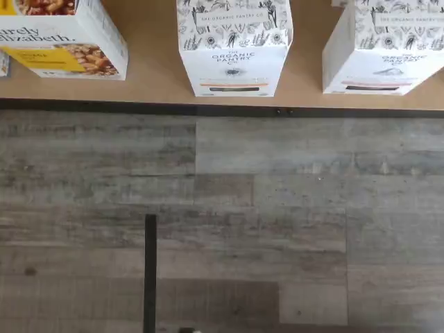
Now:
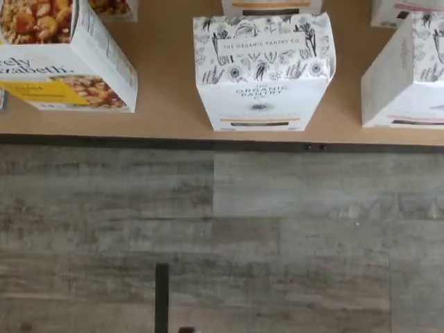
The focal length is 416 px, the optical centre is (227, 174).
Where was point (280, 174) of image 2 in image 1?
[254, 136]
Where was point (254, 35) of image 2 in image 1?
[227, 10]
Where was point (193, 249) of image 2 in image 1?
[178, 201]
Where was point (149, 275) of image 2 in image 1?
[139, 224]
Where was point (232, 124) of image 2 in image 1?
[210, 89]
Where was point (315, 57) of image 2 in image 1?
[276, 28]
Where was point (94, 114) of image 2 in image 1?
[89, 81]
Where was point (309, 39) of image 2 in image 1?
[271, 13]
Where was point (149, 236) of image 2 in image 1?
[139, 190]
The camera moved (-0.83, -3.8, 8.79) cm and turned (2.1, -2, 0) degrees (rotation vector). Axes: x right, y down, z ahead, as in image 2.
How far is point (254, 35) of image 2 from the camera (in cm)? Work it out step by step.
In image 1: (227, 10)
Lens distortion: small
Corrected for the turn = (227, 10) rotated by (-2.1, 2, 0) degrees = (241, 27)
Shift in x = 241 - 254 = -13 px
Pixels from centre = 241 - 227 = 14 px
Depth = (focal length * move right - pixels from centre * move ahead) / shift = (416 * (-0.83) - 14 * 8.79) / (-13) = (-345.28 - 123.06) / (-13) = -468.34 / (-13) = 36.0 cm
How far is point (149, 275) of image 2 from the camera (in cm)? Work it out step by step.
In image 1: (139, 224)
Lens distortion: small
Corrected for the turn = (139, 224) rotated by (-2.1, 2, 0) degrees = (154, 239)
Shift in y = 239 - 275 = -36 px
Pixels from centre = 239 - 174 = 65 px
Depth = (focal length * move down - pixels from centre * move ahead) / shift = (416 * (-3.8) - 65 * 8.79) / (-36) = (-1580.8 - 571.35) / (-36) = -2152.15 / (-36) = 59.8 cm
